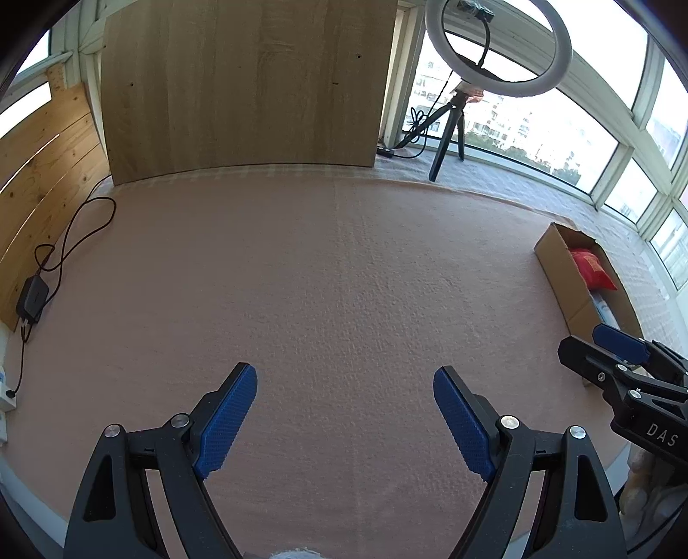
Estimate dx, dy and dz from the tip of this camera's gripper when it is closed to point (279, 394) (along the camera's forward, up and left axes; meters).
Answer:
(0.077, -0.051, 0.055)

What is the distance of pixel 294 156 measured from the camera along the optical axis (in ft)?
1.37

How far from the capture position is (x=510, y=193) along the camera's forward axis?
19.46 inches

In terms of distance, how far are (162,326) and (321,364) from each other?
170 millimetres

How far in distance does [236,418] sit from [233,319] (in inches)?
6.77

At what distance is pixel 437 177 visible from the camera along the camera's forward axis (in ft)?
1.52

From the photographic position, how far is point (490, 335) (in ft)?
0.87

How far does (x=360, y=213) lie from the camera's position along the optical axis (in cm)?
35.8

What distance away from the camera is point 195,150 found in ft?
1.22

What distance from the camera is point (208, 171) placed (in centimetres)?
39.7

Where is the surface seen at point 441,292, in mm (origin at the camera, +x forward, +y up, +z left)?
(292, 1, -111)

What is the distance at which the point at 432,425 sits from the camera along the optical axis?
0.20 metres

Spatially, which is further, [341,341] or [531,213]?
[531,213]

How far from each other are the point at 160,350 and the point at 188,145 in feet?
1.22

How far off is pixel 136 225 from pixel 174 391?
0.913 ft

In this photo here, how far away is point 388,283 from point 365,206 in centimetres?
14.1

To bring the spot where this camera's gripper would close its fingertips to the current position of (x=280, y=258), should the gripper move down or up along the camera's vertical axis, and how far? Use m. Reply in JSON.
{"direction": "up", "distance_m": 0.074}

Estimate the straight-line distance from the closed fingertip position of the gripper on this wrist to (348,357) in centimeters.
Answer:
10.8

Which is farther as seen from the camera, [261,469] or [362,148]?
[362,148]

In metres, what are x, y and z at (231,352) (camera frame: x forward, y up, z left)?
(0.223, -0.054, 0.104)

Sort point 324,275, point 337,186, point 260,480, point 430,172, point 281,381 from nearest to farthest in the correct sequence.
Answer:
point 260,480 < point 281,381 < point 324,275 < point 337,186 < point 430,172

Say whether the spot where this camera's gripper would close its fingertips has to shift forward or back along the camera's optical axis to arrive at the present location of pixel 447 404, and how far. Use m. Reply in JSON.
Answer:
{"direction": "back", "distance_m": 0.035}

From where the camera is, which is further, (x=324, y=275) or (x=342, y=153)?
(x=342, y=153)

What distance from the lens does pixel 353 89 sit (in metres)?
0.34

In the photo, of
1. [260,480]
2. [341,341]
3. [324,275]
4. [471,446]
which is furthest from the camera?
[324,275]

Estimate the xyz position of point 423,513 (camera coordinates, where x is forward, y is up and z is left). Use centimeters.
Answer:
(15.6, -18.3, -6.5)

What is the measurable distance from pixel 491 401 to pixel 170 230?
17.59 inches
